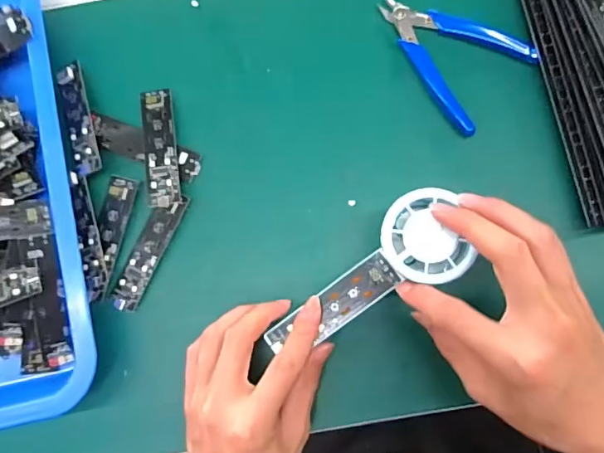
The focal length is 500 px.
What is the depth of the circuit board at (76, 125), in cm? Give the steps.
Edges: (64, 65), (89, 175)
Real span ≈ 8.3 cm
Apparent span = √((89 - 64)² + (175 - 65)²) = 113 px
Depth = focal length × real span / apparent span = 500 × 8.3 / 113 = 36.7 cm
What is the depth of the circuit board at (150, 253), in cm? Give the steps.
Edges: (182, 196), (124, 311)
Real span ≈ 9.3 cm
Apparent span = √((182 - 124)² + (311 - 196)²) = 129 px
Depth = focal length × real span / apparent span = 500 × 9.3 / 129 = 36.0 cm
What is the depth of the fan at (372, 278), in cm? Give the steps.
Edges: (263, 340), (470, 243)
Real span ≈ 14.3 cm
Apparent span = √((470 - 263)² + (340 - 243)²) = 229 px
Depth = focal length × real span / apparent span = 500 × 14.3 / 229 = 31.2 cm
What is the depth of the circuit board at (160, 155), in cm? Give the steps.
Edges: (155, 90), (166, 207)
Real span ≈ 8.6 cm
Apparent span = √((166 - 155)² + (207 - 90)²) = 118 px
Depth = focal length × real span / apparent span = 500 × 8.6 / 118 = 36.4 cm
